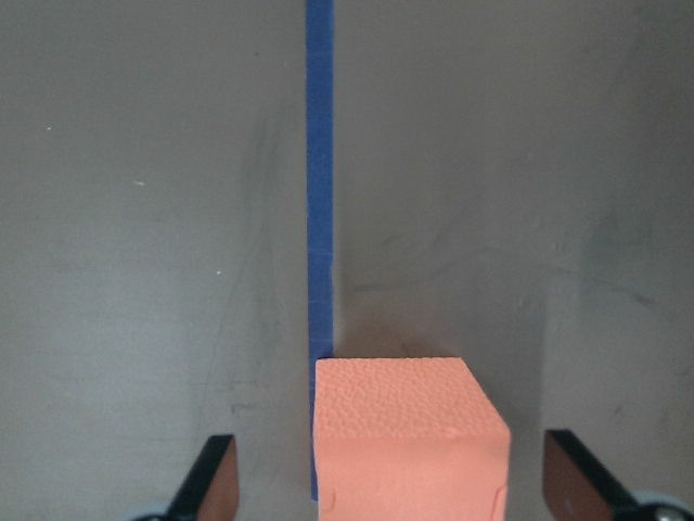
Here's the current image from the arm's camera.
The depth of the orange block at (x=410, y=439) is fifteen centimetres.
